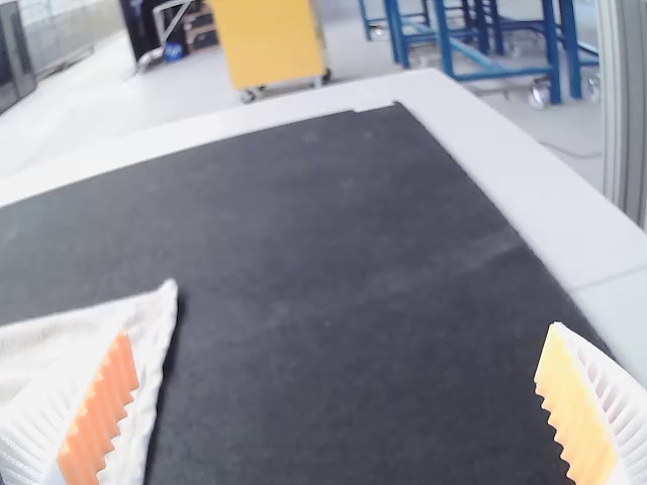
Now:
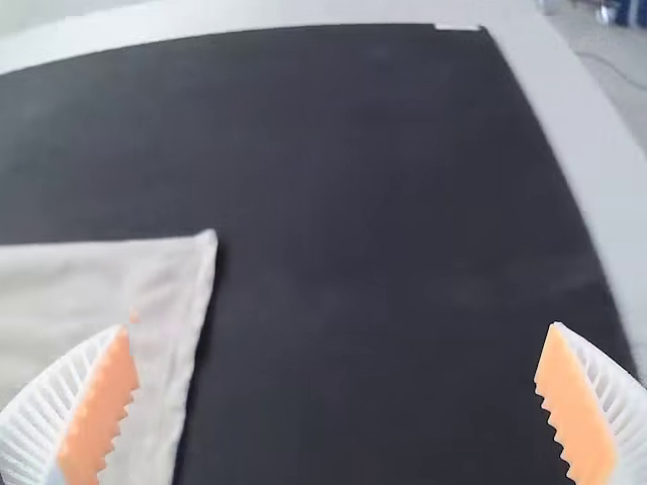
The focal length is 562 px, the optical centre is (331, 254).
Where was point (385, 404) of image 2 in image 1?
[335, 370]
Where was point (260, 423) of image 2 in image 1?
[224, 406]
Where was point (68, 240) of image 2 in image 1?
[49, 313]
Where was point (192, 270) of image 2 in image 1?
[157, 311]
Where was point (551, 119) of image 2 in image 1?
[463, 152]
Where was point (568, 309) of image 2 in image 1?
[496, 271]
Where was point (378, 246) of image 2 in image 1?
[315, 265]
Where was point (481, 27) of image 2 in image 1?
[395, 102]
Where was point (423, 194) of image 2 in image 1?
[350, 224]
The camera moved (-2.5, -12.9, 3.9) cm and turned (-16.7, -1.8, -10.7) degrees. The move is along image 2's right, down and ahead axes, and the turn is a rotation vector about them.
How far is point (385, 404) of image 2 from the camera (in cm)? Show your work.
Same point in image 1: (335, 370)
Lens distortion: small
Without the rotation = (335, 370) rotated by (16.7, 1.8, 10.7) degrees = (346, 206)
Parallax in y = 206 − 404 = -198 px
Pixels from centre = 206 − 254 = -48 px
Depth = (focal length × move down − pixels from centre × move ahead) / parallax = (562 × (-12.9) − (-48) × 3.9) / (-198) = (-7249.8 − (-187.2)) / (-198) = -7062.6 / (-198) = 35.7 cm
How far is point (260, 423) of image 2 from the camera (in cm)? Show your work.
Same point in image 1: (224, 406)
Lens distortion: too large to triangulate
Depth ≈ 34.6 cm
